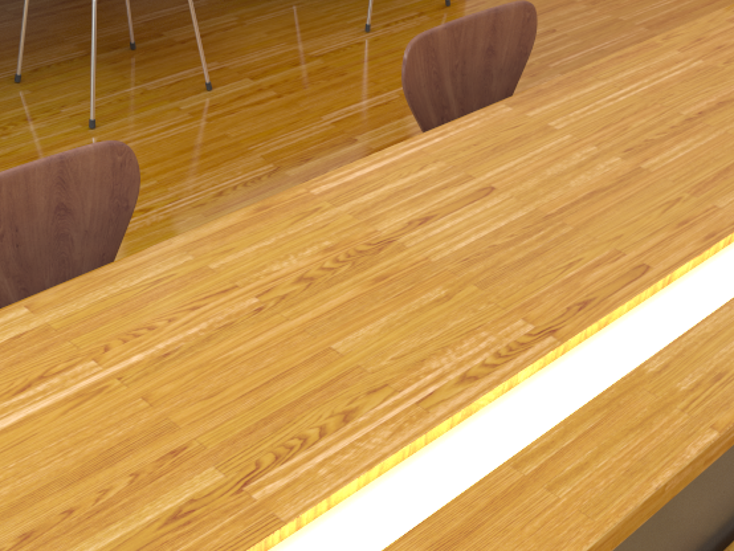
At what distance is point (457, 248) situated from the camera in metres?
1.71

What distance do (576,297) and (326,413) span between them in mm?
441

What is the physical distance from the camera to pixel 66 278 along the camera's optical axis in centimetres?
173

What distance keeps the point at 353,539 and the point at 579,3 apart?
11.3 ft

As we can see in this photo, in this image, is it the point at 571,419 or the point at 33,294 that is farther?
the point at 33,294

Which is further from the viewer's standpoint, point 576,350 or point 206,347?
point 576,350

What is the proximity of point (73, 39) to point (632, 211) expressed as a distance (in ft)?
7.81

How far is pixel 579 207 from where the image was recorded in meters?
1.84

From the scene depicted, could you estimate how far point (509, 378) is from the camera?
1462mm

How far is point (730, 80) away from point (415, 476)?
132cm

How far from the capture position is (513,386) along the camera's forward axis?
1.48 m

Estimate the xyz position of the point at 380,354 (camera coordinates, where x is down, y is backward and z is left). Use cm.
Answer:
(10, -148, -2)

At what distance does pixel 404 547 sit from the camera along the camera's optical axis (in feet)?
3.96

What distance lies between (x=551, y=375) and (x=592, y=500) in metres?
0.25

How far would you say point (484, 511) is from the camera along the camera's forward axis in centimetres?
126

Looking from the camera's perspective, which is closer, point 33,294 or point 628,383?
point 628,383

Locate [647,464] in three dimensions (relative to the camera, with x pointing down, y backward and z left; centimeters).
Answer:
(22, -135, -32)

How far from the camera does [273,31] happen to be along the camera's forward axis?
3898 millimetres

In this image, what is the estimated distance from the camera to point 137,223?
2.84 meters

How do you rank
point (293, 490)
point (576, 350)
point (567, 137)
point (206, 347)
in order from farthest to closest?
point (567, 137) > point (576, 350) > point (206, 347) > point (293, 490)

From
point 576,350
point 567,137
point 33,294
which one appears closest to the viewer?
point 576,350

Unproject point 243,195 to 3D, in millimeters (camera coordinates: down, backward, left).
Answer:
(-201, -2997, 313)

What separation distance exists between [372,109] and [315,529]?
7.71 ft
